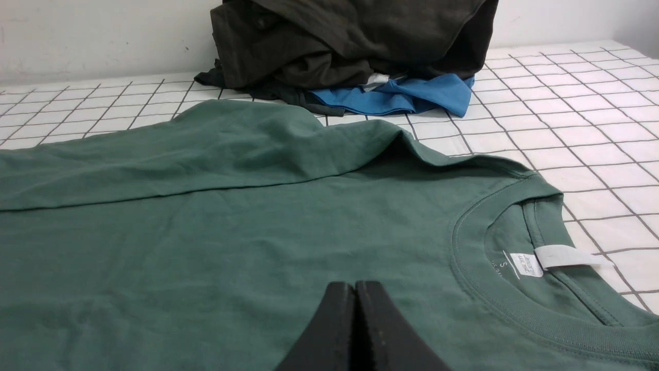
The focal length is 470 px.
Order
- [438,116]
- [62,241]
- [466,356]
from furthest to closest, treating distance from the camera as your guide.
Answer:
[438,116] → [62,241] → [466,356]

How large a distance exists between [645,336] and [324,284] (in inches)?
7.88

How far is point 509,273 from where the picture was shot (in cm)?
33.5

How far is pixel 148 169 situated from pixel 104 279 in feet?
0.46

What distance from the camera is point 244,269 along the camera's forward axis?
0.35m

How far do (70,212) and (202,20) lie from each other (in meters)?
0.40

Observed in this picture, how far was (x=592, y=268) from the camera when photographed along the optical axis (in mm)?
331

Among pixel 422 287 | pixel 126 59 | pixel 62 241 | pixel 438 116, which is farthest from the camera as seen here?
pixel 126 59

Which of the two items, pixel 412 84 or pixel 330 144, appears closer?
pixel 330 144

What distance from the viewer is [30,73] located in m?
0.75

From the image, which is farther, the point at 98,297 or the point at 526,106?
the point at 526,106

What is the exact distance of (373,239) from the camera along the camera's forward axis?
375mm

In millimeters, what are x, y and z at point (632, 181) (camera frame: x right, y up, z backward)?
(280, 4, -430)

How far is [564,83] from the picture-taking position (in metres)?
0.65

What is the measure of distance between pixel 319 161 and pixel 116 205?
0.19m

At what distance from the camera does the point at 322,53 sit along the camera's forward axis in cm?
59.9

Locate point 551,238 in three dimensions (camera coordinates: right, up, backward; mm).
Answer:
(173, -41, -363)

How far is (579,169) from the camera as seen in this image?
45.3cm

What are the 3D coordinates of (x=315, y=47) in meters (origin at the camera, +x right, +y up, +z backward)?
(-0.017, 0.172, -0.591)

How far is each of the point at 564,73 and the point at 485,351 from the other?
0.54 m

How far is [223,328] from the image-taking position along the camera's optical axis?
12.02 inches

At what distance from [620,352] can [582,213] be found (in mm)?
153

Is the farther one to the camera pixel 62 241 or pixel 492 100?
pixel 492 100
